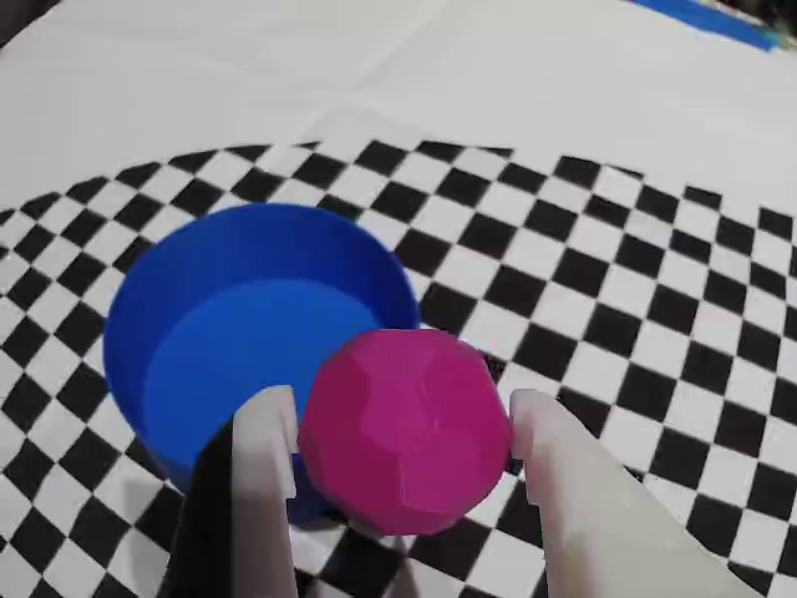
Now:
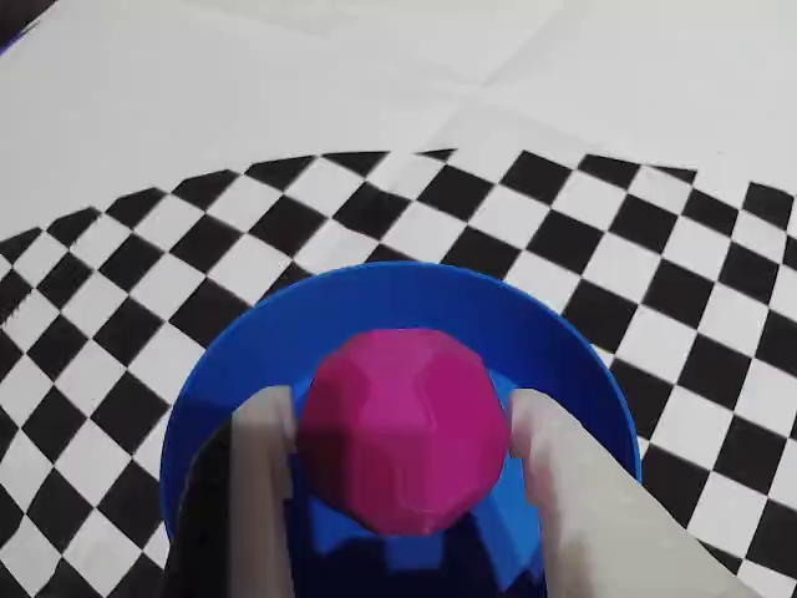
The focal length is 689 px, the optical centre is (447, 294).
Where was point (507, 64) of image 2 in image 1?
[369, 77]
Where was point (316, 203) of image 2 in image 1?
[218, 182]
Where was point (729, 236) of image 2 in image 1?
[535, 194]
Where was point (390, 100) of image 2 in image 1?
[276, 107]
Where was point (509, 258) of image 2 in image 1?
[355, 215]
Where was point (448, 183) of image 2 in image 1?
[315, 165]
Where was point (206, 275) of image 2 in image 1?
[137, 235]
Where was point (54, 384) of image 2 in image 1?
[24, 316]
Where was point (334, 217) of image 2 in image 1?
[231, 190]
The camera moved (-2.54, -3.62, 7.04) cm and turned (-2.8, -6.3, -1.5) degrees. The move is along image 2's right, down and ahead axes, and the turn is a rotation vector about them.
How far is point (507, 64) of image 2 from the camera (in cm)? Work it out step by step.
Same point in image 1: (369, 77)
Lens distortion: too large to triangulate
Depth by eye ≈ 27.2 cm
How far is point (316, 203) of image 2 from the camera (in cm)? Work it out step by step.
Same point in image 1: (218, 182)
Lens distortion: too large to triangulate
Depth by eye ≈ 22.6 cm
